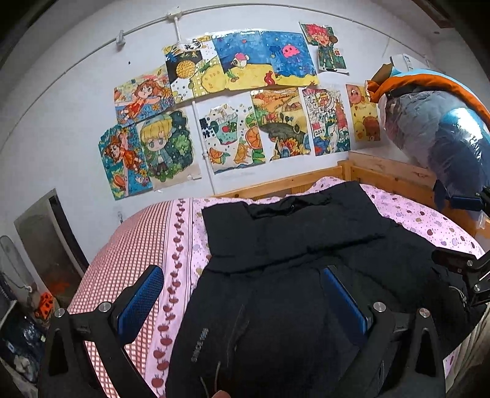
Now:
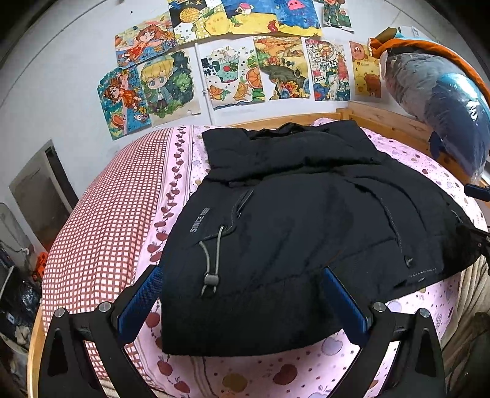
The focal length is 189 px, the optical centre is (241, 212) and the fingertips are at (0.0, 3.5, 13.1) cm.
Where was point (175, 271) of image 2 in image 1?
[179, 396]
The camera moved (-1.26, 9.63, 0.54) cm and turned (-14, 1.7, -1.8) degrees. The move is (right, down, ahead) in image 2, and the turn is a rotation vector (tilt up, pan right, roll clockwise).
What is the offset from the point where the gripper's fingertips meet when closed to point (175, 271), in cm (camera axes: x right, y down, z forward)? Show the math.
In image 1: (179, 396)
Lens distortion: too large to triangulate
Depth by eye ≈ 13.7 cm
Right of the camera ≈ -5.2 cm
Down from the camera ≈ 4.6 cm
From the fingertips = (right, down, depth) - fingertips = (-5.2, 4.6, 13.7) - (0.0, 3.5, 13.1) = (-5.2, 1.1, 0.6) cm
If I closed now, would that point be between the fingertips? no
